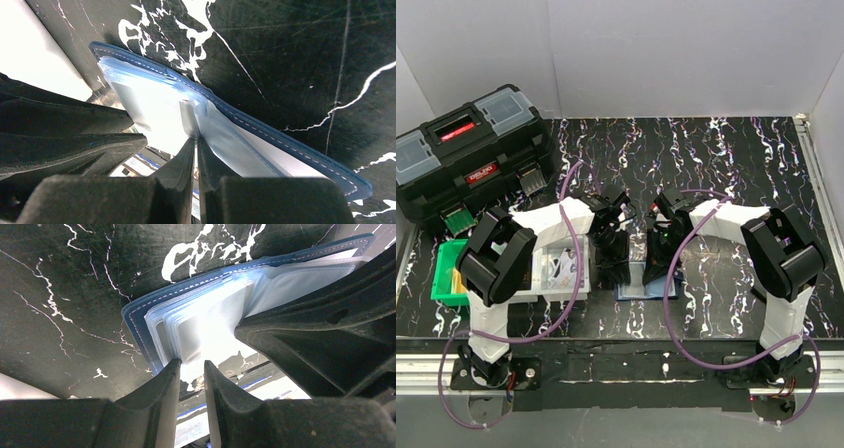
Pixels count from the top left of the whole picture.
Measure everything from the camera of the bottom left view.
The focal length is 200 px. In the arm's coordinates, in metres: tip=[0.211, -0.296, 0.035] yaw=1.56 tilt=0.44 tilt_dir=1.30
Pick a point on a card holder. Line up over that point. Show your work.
Card holder: pixel (138, 324)
Going straight down, the gripper lands at: (189, 358)
Error right in the picture ≈ -0.027 m
Error up in the picture ≈ 0.047 m
Picture right, in the arm's axes = (cos(yaw), sin(yaw)) = (cos(1.56), sin(1.56)) = (0.011, 1.000)
Picture up, in the arm's axes = (-sin(yaw), cos(yaw)) = (-1.000, 0.011)
Move = error right × picture right + error up × picture up = -0.027 × (0.011, 1.000) + 0.047 × (-1.000, 0.011) = (-0.047, -0.026) m
New position = tip + move = (0.211, -0.296) + (-0.047, -0.026) = (0.164, -0.322) m
Distance to move = √((-0.047)² + (-0.026)²) = 0.054 m
Lined up already (within 0.02 m)? 0.054 ≥ 0.02, so no
